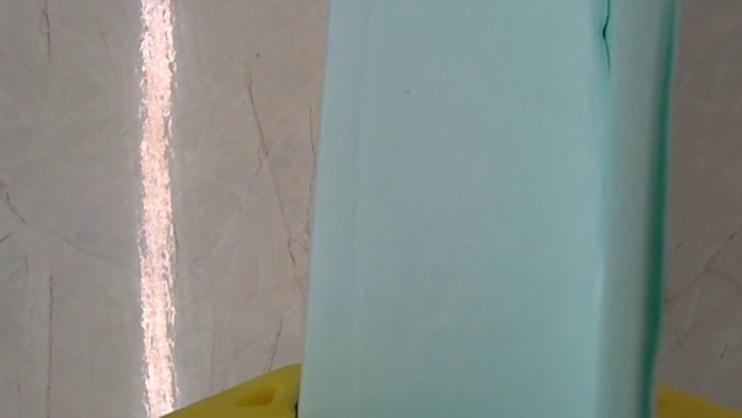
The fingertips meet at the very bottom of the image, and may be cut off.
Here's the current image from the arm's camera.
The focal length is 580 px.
(1) Where does the box located at column 480, row 201 lie vertically with respect to the gripper's line of approach, according to the wrist camera?
Solution: Up 40 millimetres.
(2) The box located at column 480, row 201 sideways from the fingers: how far?
Solution: Right 3 millimetres.
(3) Find the distance between the box located at column 480, row 201 and the camera.
Solution: 69 millimetres.
